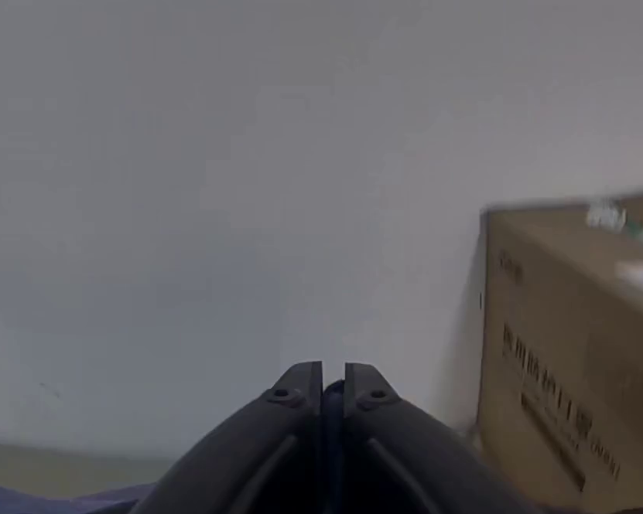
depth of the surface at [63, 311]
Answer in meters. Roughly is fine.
About 0.77 m.
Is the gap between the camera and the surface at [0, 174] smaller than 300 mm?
No.
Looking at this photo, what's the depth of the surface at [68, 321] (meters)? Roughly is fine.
Its depth is about 0.78 m.
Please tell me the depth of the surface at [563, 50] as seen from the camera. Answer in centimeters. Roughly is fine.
It's roughly 66 cm from the lens.
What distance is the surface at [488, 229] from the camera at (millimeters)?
746 mm, roughly.
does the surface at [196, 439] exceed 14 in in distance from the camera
Yes.
